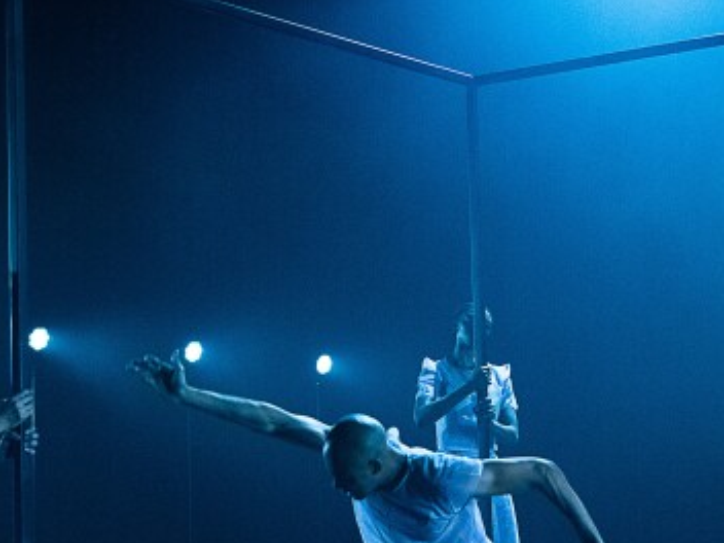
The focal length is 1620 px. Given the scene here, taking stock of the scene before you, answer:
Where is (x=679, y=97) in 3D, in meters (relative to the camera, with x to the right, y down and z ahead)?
(2.04, -1.12, 10.30)

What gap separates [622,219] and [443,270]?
5.24 ft

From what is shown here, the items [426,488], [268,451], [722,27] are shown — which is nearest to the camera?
[426,488]

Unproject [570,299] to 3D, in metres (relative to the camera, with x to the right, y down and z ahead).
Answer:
(1.41, 0.19, 10.86)

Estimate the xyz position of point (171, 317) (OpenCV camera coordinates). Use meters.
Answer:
(-1.32, 0.33, 11.53)

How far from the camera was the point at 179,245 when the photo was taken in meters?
11.6

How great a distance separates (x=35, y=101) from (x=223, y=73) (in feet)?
4.05

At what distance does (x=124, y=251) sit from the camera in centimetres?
1147

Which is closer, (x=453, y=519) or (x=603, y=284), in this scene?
(x=453, y=519)

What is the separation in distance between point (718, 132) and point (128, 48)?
3877mm

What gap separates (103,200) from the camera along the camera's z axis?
1138 centimetres

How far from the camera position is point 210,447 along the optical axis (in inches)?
476

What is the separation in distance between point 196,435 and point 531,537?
2.62 meters

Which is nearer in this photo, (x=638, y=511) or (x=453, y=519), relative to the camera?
(x=453, y=519)

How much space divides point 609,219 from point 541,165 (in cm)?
62

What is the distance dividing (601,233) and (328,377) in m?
2.52

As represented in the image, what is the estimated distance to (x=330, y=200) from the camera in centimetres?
1154

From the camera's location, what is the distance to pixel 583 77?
35.1 feet

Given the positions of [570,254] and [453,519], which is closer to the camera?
[453,519]

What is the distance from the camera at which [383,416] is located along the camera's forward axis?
1205 cm

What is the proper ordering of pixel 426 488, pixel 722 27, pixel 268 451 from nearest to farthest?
1. pixel 426 488
2. pixel 722 27
3. pixel 268 451

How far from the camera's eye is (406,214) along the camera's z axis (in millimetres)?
11565

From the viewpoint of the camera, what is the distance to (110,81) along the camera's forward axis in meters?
11.1
